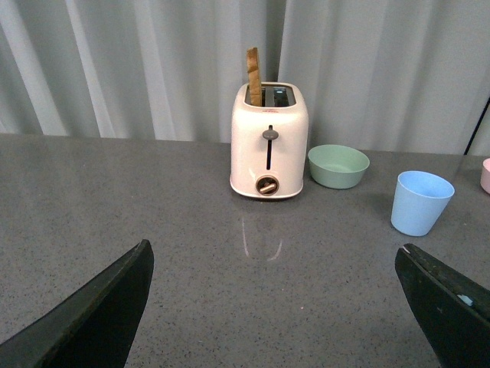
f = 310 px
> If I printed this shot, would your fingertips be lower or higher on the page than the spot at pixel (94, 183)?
lower
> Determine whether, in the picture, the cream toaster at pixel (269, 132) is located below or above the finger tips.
above
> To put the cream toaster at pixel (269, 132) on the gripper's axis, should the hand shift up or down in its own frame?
down
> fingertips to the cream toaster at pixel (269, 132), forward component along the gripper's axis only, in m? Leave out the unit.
0.363
